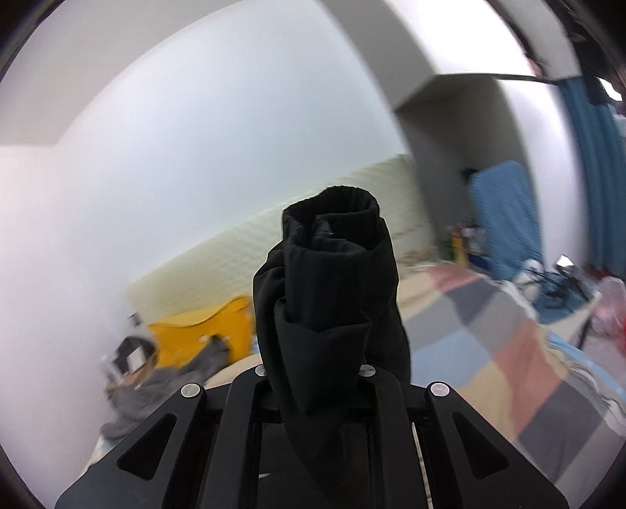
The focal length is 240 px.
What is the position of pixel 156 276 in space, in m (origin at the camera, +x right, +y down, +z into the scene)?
(-0.852, 0.083, 1.122)

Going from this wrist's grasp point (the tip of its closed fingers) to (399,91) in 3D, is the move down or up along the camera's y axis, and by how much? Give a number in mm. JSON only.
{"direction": "up", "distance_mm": 754}

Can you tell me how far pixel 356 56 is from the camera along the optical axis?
903 millimetres

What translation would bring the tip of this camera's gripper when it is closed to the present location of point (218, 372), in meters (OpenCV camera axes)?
(-0.369, 0.404, 0.697)

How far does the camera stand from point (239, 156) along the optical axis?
3.446 feet

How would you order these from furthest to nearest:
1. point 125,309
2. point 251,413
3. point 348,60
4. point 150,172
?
point 125,309 → point 150,172 → point 348,60 → point 251,413

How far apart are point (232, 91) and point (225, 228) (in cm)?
72.5

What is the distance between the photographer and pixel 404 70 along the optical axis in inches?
25.82

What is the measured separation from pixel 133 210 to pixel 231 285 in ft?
2.527

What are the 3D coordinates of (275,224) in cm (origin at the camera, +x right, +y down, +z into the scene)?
(-16.5, -16.7, 108.3)

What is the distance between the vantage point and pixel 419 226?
1.075 m

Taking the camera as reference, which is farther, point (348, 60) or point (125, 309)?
point (125, 309)

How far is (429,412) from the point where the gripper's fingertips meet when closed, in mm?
79

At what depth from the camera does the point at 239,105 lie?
97.9cm

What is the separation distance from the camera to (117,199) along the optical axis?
107.7cm

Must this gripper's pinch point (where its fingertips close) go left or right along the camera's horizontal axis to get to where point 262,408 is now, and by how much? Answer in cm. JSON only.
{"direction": "left", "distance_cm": 1.7}

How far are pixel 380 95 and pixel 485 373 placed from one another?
3.982 ft

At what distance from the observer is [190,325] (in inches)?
41.34

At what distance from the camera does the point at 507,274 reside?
27.32 inches

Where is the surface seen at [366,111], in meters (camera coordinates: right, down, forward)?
(0.273, -0.741, 1.003)

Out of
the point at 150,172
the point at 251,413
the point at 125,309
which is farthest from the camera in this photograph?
the point at 125,309

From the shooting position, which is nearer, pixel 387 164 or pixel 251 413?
pixel 251 413

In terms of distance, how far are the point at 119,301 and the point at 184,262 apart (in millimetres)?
750

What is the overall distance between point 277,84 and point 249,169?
0.470 metres

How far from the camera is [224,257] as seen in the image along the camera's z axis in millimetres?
1107

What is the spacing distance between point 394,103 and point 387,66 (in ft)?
0.621

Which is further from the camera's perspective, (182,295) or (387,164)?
(182,295)
